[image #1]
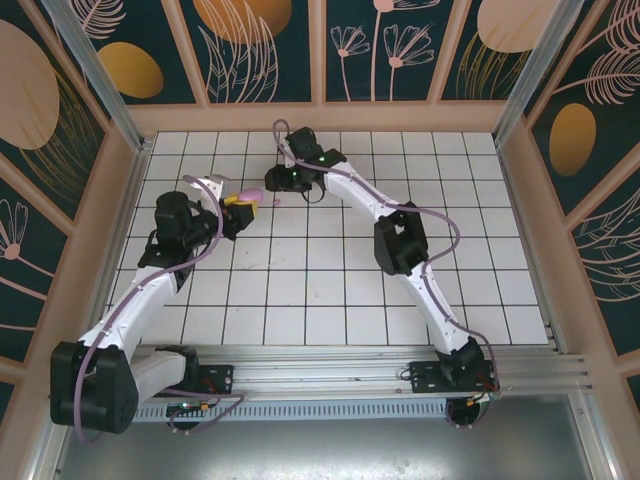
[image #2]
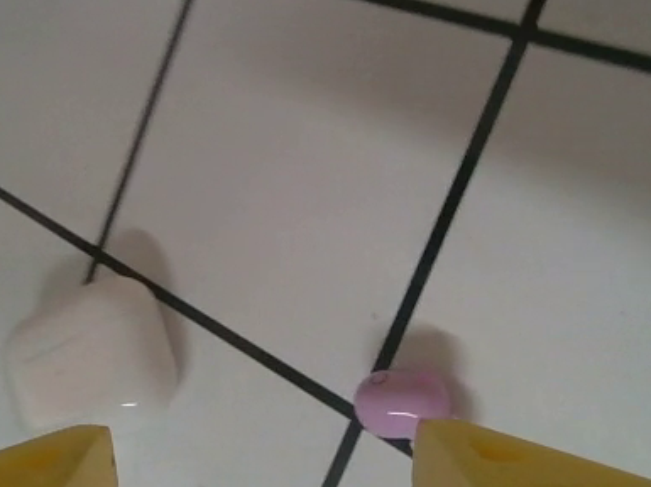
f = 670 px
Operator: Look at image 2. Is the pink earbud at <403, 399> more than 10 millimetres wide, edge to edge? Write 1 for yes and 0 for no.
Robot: 1
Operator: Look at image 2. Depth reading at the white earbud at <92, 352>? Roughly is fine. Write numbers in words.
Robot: one hundred ninety millimetres
